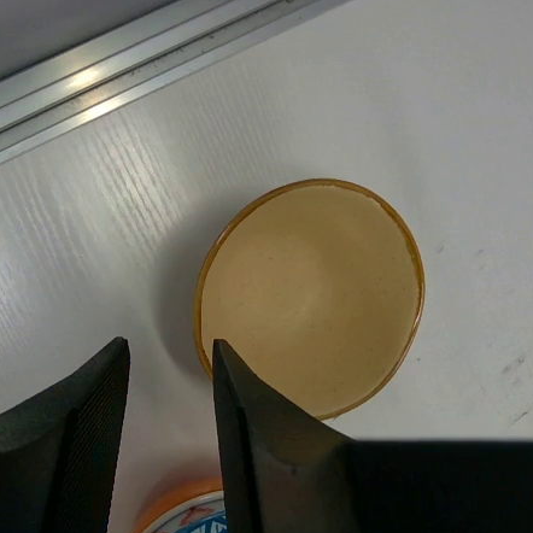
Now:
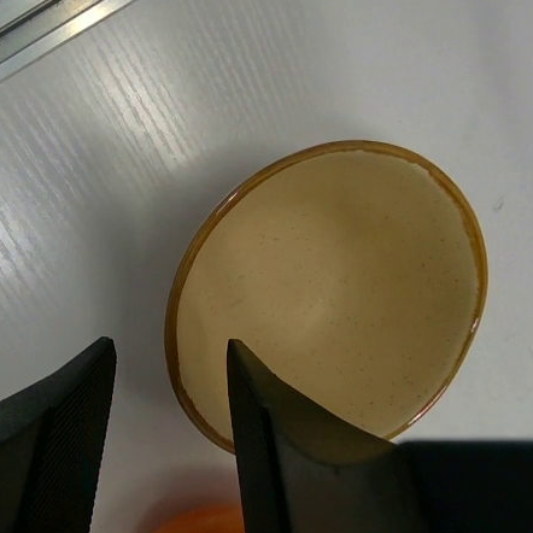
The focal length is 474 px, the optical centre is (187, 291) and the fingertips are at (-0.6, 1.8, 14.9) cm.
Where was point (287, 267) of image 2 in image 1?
[278, 279]
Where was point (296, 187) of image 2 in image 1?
[284, 214]
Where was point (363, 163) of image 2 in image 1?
[335, 196]
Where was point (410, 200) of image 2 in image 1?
[369, 227]
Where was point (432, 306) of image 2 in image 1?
[386, 309]
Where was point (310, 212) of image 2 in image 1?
[295, 236]
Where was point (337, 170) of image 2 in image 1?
[315, 201]
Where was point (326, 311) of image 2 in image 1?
[307, 317]
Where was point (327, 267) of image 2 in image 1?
[308, 281]
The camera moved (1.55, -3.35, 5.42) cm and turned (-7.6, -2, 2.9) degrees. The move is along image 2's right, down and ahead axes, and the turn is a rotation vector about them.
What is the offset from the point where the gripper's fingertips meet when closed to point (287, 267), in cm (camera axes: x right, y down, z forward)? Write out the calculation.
Same point in image 1: (278, 279)
Lens distortion: small
With the camera's turn undone = (278, 279) rotated by (7.6, 2, -2.9) degrees = (294, 210)
Disparity in y = 210 - 267 = -57 px
Pixels from centre = 210 - 291 = -81 px
Depth = (focal length * move down - pixels from centre * move ahead) / disparity = (474 * (-3.35) - (-81) * 5.42) / (-57) = (-1587.9 - (-439.02)) / (-57) = -1148.88 / (-57) = 20.2 cm
Right of the camera = (x - centre x) * depth / focal length = (287 - 187) * 20.2 / 474 = 4.3 cm
Down from the camera = (y - centre y) * depth / focal length = (267 - 291) * 20.2 / 474 = -1.0 cm
From the fingertips = (right, down, depth) - fingertips = (4.3, -1.0, 20.2) - (-0.6, 1.8, 14.9) = (4.9, -2.8, 5.3) cm
Is that point where the fingertips would close? no
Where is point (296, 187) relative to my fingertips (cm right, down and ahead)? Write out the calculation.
Same point in image 1: (284, 214)
Lens distortion: small
With the camera's turn undone = (284, 214) rotated by (7.6, 2, -2.9) degrees = (299, 141)
Disparity in y = 141 - 187 = -46 px
Pixels from centre = 141 - 291 = -150 px
Depth = (focal length * move down - pixels from centre * move ahead) / disparity = (474 * (-3.35) - (-150) * 5.42) / (-46) = (-1587.9 - (-813)) / (-46) = -774.9 / (-46) = 16.8 cm
Right of the camera = (x - centre x) * depth / focal length = (296 - 187) * 16.8 / 474 = 3.9 cm
Down from the camera = (y - centre y) * depth / focal length = (187 - 291) * 16.8 / 474 = -3.7 cm
From the fingertips = (right, down, depth) - fingertips = (3.9, -3.7, 16.8) - (-0.6, 1.8, 14.9) = (4.5, -5.5, 1.9) cm
Is that point where the fingertips would close? no
